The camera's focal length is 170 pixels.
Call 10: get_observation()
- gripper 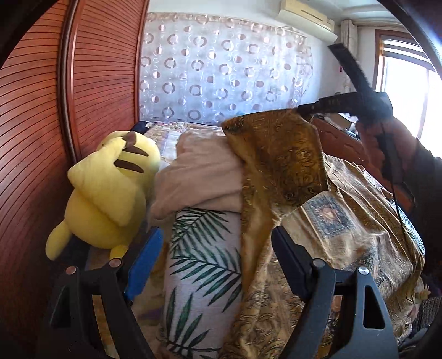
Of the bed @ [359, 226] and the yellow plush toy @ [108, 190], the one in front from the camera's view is the bed.
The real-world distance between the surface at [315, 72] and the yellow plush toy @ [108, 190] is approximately 2.573 meters.
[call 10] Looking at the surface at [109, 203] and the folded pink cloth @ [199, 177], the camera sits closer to the folded pink cloth @ [199, 177].
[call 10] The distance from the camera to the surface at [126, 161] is 0.405 meters.
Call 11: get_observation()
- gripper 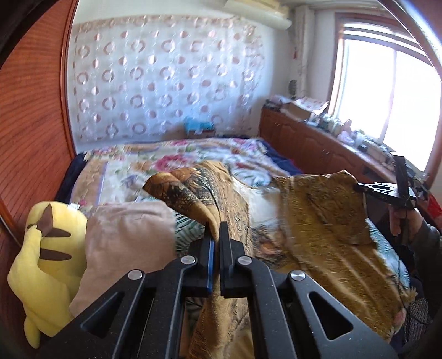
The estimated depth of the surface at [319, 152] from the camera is 1.409 meters.
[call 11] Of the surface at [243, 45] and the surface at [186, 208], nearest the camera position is the surface at [186, 208].
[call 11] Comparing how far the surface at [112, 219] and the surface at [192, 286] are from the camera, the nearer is the surface at [192, 286].
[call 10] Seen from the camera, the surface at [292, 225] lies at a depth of 0.232 meters.
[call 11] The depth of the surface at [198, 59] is 1.451 meters.
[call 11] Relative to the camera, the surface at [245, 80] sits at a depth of 1.724 meters.
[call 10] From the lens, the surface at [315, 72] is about 1.639 meters away.
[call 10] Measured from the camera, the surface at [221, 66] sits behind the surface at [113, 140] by 1.239 meters.
